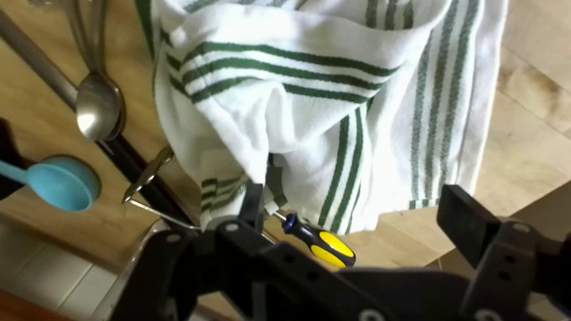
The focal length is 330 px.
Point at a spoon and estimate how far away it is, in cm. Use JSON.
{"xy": [100, 105], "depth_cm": 28.7}
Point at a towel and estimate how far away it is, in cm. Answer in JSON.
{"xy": [381, 129], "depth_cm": 22.3}
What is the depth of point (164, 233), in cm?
10.7
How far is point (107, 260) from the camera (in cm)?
50.6
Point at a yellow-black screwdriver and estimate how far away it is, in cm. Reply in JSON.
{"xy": [322, 241], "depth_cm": 35.6}
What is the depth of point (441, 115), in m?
0.230
